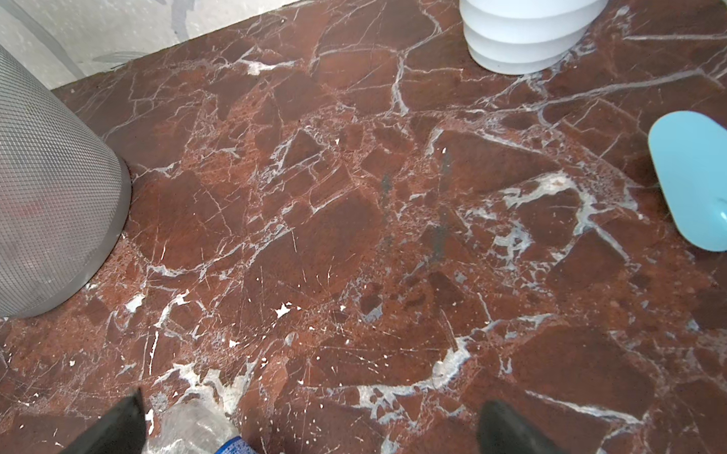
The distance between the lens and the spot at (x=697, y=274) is 259mm.
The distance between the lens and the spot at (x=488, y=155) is 315mm.
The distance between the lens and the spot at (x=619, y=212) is 281mm.
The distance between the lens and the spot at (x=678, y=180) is 270mm.
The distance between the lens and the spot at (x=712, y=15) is 337mm.
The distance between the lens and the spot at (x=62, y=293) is 308mm.
